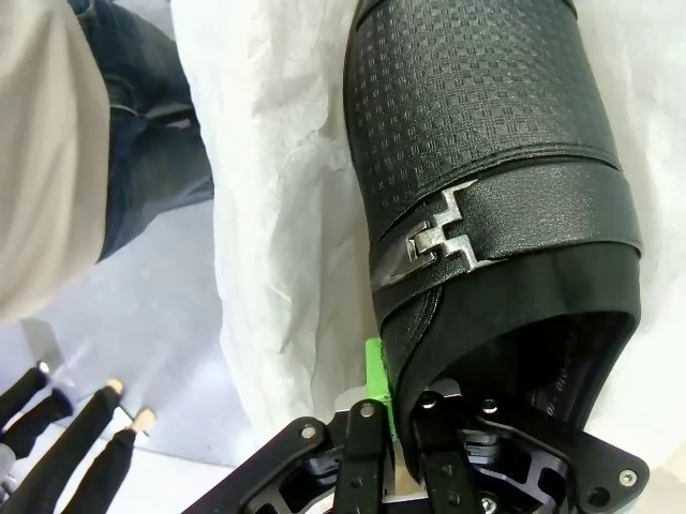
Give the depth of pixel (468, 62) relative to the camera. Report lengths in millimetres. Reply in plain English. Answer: Along the camera's viewing axis, pixel (468, 62) is 108 millimetres out.
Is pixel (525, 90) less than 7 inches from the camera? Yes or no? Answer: yes
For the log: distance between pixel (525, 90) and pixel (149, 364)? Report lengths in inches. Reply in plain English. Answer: A straight line from pixel (525, 90) to pixel (149, 364) would be 66.6 inches long.
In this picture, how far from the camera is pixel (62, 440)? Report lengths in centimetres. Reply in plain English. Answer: Along the camera's viewing axis, pixel (62, 440) is 114.6 centimetres out.
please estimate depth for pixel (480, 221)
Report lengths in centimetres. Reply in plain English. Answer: From the viewpoint of this photo, pixel (480, 221) is 10.0 centimetres away.
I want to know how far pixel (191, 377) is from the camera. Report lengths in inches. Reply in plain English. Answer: The estimated depth of pixel (191, 377) from the camera is 57.4 inches.
